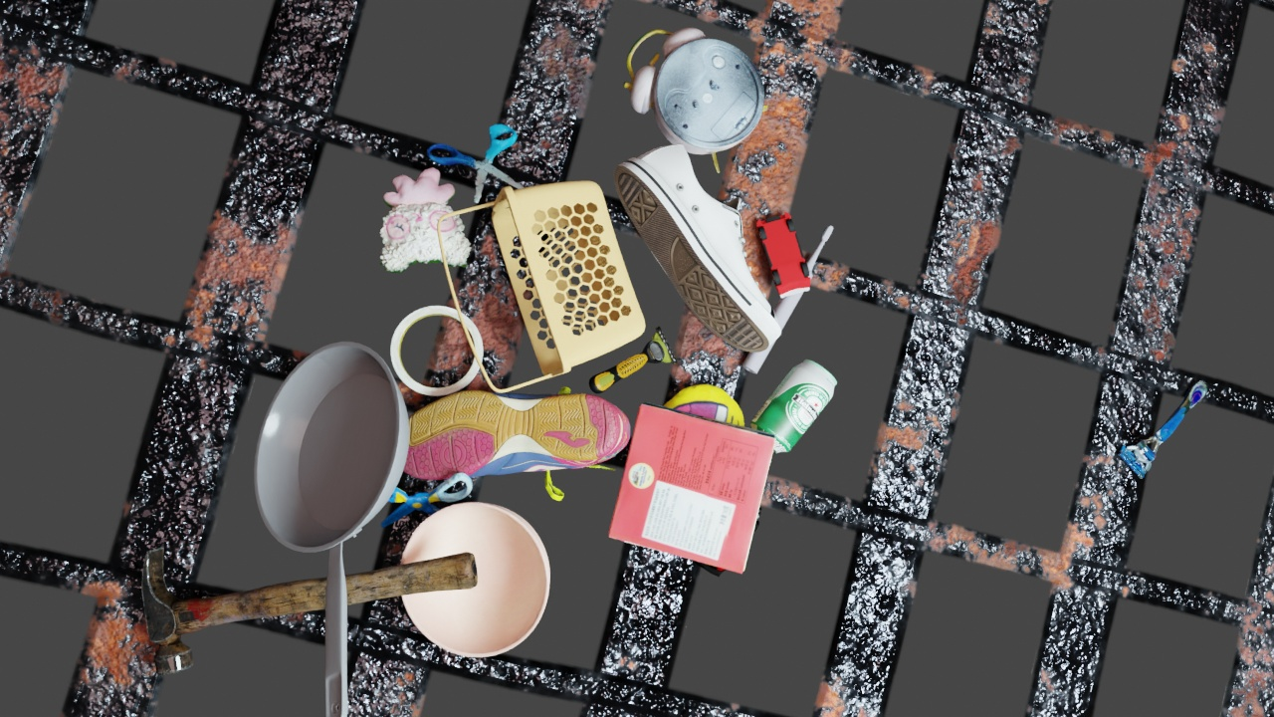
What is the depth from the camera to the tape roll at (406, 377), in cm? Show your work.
Edge pixels: (390, 351), (483, 351)
Real size across the view ~ 9.7 cm
Size in pixels = 483 - 390 = 93 px
Focal length ~ 910 px
Depth = focal length * real size / size in pixels = 910 * 9.7 / 93 = 94.9 cm
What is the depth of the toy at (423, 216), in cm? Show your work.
Edge pixels: (425, 169), (425, 263)
Real size across the view ~ 9.8 cm
Size in pixels = 263 - 169 = 94 px
Depth = focal length * real size / size in pixels = 910 * 9.8 / 94 = 94.9 cm
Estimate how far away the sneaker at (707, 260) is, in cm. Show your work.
Edge pixels: (641, 154), (771, 345)
Real size across the view ~ 24.6 cm
Size in pixels = sqrt((771 - 641)**2 + (345 - 154)**2) = 231 px
Depth = focal length * real size / size in pixels = 910 * 24.6 / 231 = 96.9 cm
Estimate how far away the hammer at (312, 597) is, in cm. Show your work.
Edge pixels: (140, 580), (473, 587)
Real size across the view ~ 31.9 cm
Size in pixels = sqrt((473 - 140)**2 + (587 - 580)**2) = 333 px
Depth = focal length * real size / size in pixels = 910 * 31.9 / 333 = 87.2 cm
